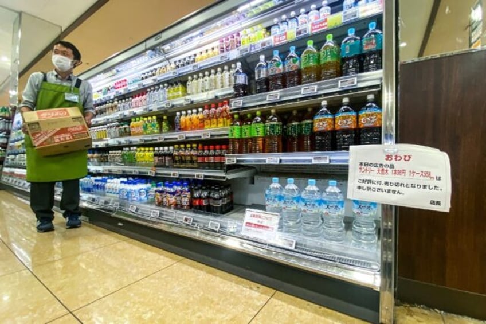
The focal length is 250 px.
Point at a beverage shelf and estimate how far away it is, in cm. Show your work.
Position in the image: (173, 172)
Edge pixels: (87, 169), (254, 175)
Apparent size = sqrt((254 - 87)^2 + (175 - 169)^2) = 167 px
Actual size ≈ 114.0 cm
Distance from the camera = focal length * actual size / apparent size = 250 * 114.0 / 167 = 170.7 cm
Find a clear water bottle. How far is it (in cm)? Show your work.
Position in the image: (333, 213)
Edge pixels: (332, 180), (334, 241)
Apparent size = sqrt((334 - 332)^2 + (241 - 180)^2) = 61 px
Actual size ≈ 30.1 cm
Distance from the camera = focal length * actual size / apparent size = 250 * 30.1 / 61 = 123.4 cm
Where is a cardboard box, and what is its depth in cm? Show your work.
Position in the image: (58, 131)
Edge pixels: (23, 120), (90, 136)
Apparent size = sqrt((90 - 23)^2 + (136 - 120)^2) = 69 px
Actual size ≈ 44.7 cm
Distance from the camera = focal length * actual size / apparent size = 250 * 44.7 / 69 = 162.0 cm
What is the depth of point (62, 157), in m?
1.797
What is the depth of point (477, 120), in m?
0.950
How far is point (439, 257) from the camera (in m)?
1.001
